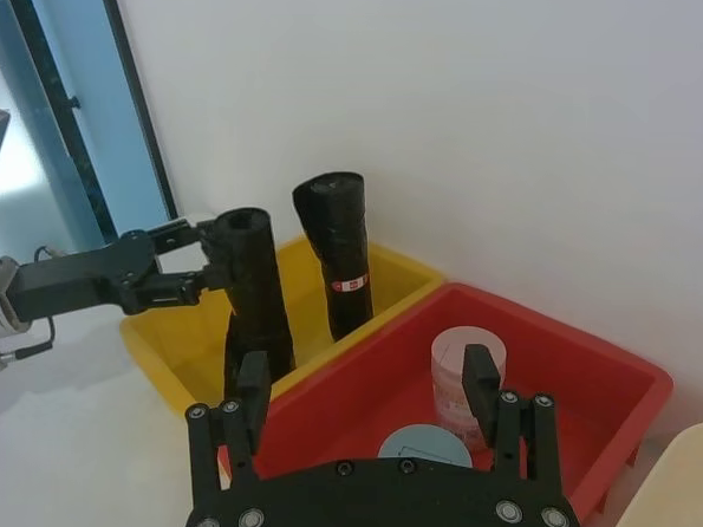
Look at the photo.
Seen from the camera, the spot at x=509, y=196 lies at a depth of 13 inches.
Measured from the camera, the spot at x=225, y=102 is 23 inches away.
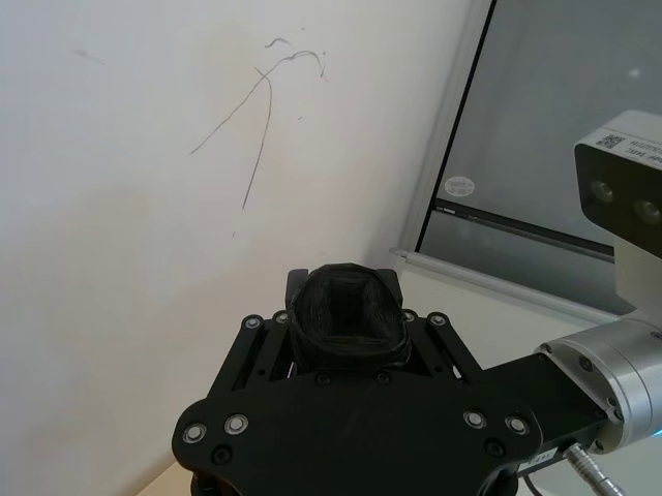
Seen from the camera, the spot at x=444, y=63 lies at a depth of 32 inches.
Measured from the camera, the spot at x=342, y=401 is 4 inches away.
